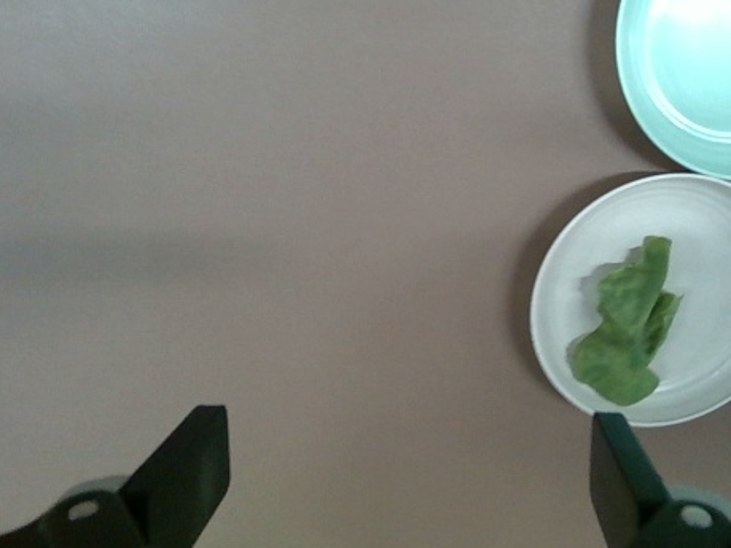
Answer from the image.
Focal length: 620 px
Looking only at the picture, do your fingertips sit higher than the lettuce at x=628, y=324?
No.
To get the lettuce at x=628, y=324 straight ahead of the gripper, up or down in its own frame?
Move the gripper down.
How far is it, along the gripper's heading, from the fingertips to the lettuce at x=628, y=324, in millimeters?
262 millimeters or so.
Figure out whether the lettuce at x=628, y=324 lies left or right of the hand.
Pretty sure it's right.
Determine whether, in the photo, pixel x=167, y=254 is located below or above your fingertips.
Pixel x=167, y=254 appears above the fingertips in the photo.
